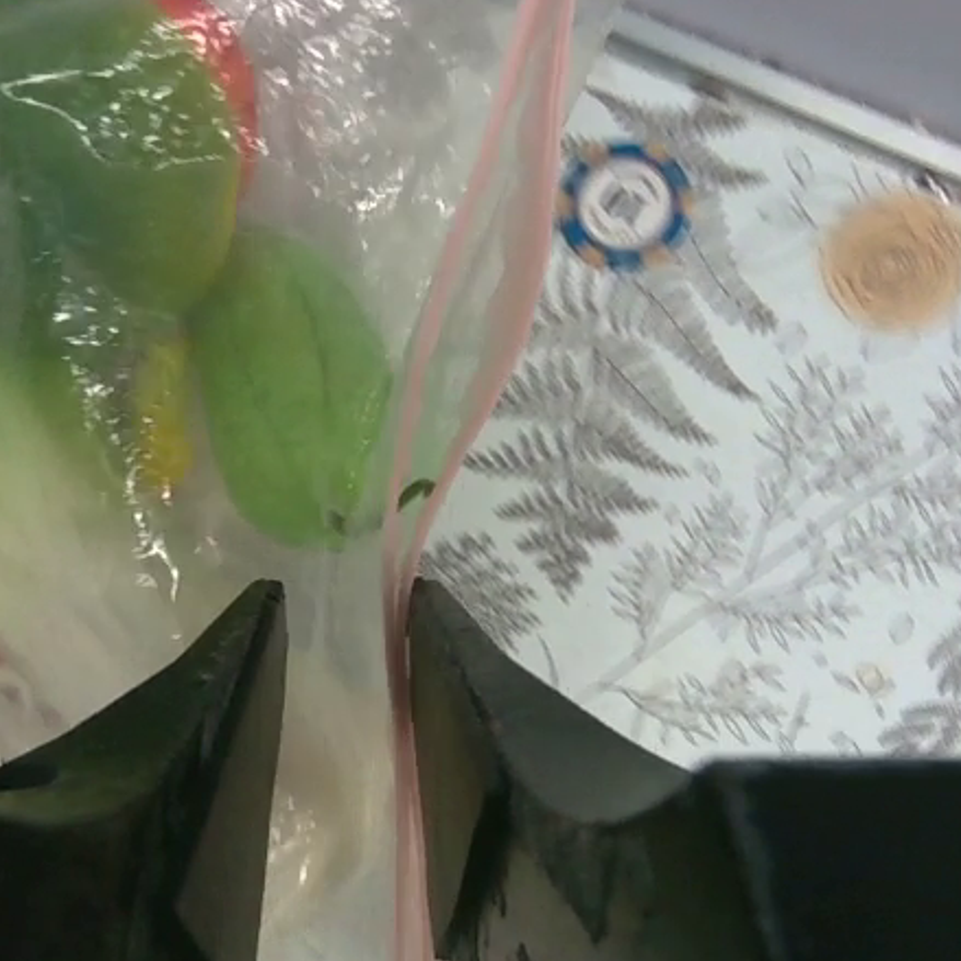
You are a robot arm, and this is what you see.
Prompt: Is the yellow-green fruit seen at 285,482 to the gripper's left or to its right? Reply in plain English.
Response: In this image, the yellow-green fruit seen at 285,482 sits on the gripper's left.

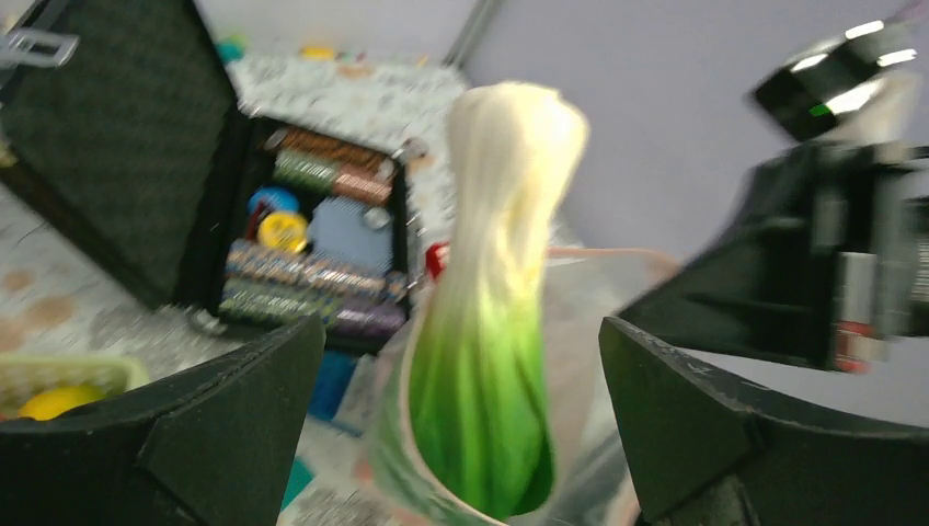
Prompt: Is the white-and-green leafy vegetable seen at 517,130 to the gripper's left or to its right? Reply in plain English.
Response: In this image, the white-and-green leafy vegetable seen at 517,130 sits on the gripper's right.

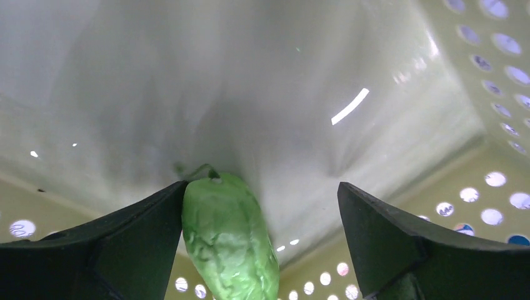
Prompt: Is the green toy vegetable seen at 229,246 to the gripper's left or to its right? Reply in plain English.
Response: In this image, the green toy vegetable seen at 229,246 sits on the gripper's left.

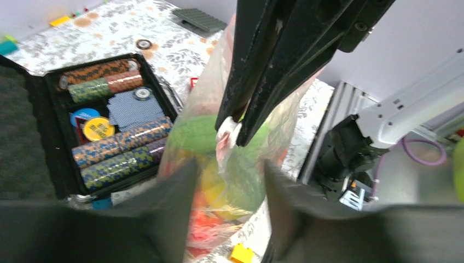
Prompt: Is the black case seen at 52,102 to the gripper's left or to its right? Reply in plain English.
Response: In this image, the black case seen at 52,102 sits on the gripper's left.

